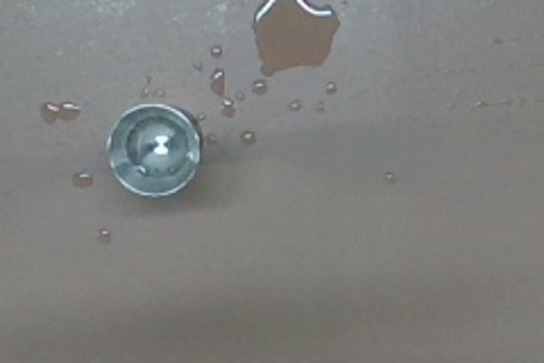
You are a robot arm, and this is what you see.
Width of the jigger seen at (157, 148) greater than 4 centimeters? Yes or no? Yes.
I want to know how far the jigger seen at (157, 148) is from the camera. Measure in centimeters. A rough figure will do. 57
